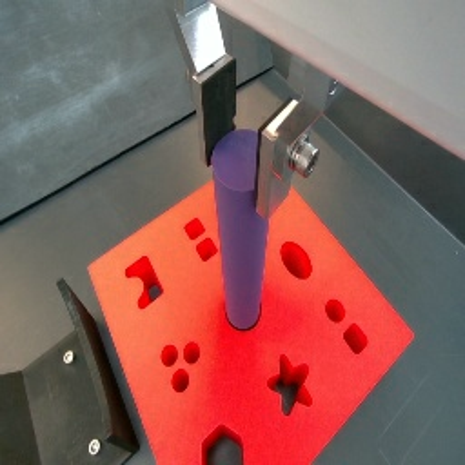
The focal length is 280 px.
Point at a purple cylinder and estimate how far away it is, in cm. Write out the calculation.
Location: (242, 231)
Opposite edges: (220, 231), (267, 227)
Span in pixels = √((267 - 220)² + (231 - 227)²) = 47 px
Actual span ≈ 2.8 cm
Distance from the camera = focal length × actual span / span in pixels = 280 × 2.8 / 47 = 16.7 cm
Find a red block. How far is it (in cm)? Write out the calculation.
Location: (324, 331)
Opposite edges: (138, 407), (349, 256)
Span in pixels = √((349 - 138)² + (407 - 256)²) = 259 px
Actual span ≈ 22.6 cm
Distance from the camera = focal length × actual span / span in pixels = 280 × 22.6 / 259 = 24.4 cm
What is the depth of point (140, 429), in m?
0.267
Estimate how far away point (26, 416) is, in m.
0.266
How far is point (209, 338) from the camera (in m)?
0.257
